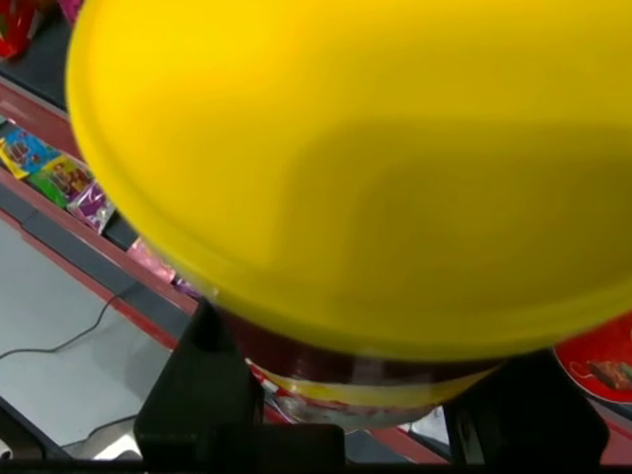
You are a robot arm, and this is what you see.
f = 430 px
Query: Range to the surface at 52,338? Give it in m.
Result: 1.221 m.
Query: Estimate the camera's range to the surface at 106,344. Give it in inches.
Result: 47.3 in.
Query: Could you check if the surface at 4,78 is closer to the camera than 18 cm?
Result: No.
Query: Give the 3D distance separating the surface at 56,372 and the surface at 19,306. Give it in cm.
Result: 24.5 cm.
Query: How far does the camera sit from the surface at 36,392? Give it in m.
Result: 1.167 m.
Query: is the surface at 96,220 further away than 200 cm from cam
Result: No.
